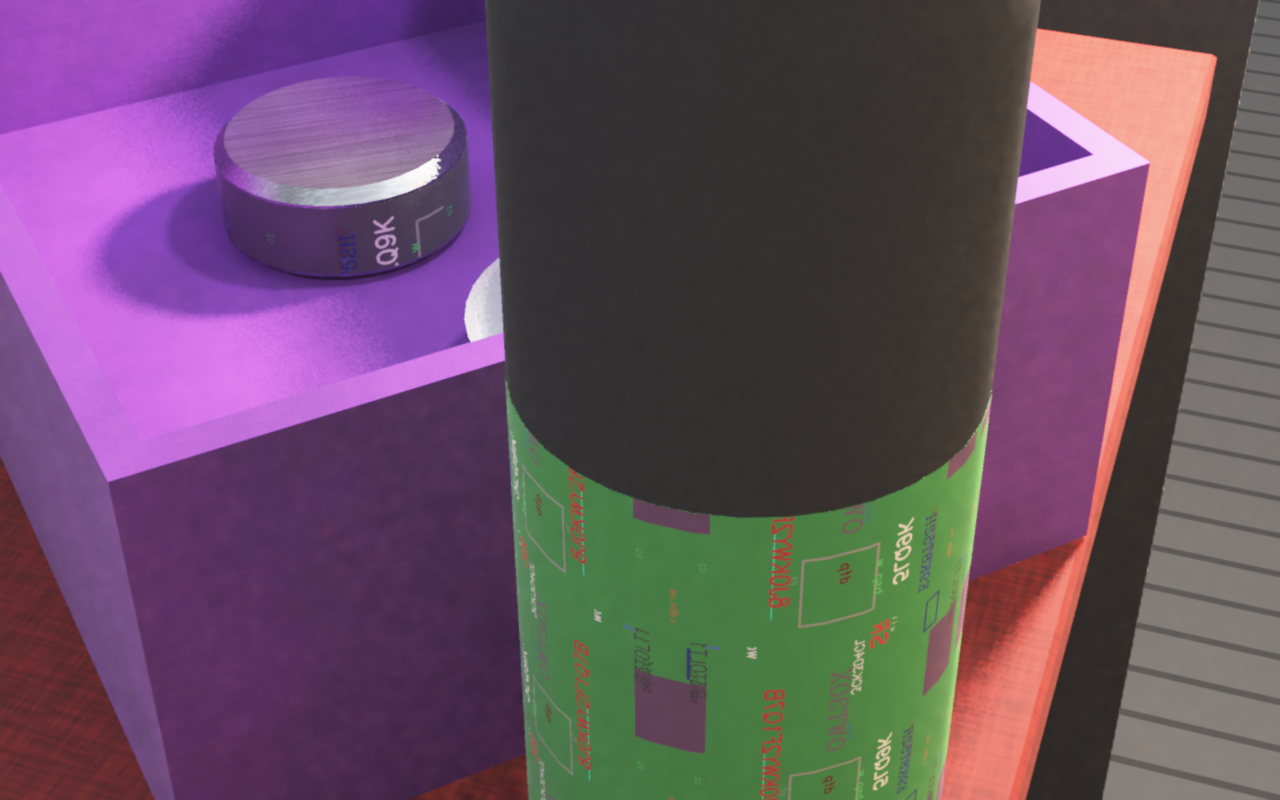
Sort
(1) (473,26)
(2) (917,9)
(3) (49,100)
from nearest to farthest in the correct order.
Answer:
1. (2) (917,9)
2. (3) (49,100)
3. (1) (473,26)

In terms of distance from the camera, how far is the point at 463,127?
0.68 meters

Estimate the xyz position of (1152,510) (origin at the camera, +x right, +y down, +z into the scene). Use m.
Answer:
(0.268, 0.058, 1.046)

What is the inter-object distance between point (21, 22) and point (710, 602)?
18.91 inches

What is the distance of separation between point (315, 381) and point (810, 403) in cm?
32.7

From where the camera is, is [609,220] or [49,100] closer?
[609,220]

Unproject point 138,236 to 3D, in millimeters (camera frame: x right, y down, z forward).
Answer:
(-172, -56, 684)

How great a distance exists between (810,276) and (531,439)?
0.07m

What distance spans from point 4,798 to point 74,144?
0.32 meters

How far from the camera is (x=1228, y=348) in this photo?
205.2 cm

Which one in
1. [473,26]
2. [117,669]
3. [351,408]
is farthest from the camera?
[473,26]

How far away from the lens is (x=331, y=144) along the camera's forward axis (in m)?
0.66

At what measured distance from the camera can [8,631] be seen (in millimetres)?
532

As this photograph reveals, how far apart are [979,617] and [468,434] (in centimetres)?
17.2

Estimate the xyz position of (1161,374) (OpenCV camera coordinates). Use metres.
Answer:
(0.260, -0.013, 0.997)

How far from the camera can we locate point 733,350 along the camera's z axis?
1.012 feet

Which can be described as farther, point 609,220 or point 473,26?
point 473,26

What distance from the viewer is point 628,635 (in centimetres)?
35.2

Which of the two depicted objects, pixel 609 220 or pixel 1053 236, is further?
pixel 1053 236

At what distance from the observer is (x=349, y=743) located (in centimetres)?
46.4

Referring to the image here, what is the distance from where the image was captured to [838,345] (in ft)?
1.01

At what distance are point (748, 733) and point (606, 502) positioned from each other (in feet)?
0.18

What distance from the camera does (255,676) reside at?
1.438 feet
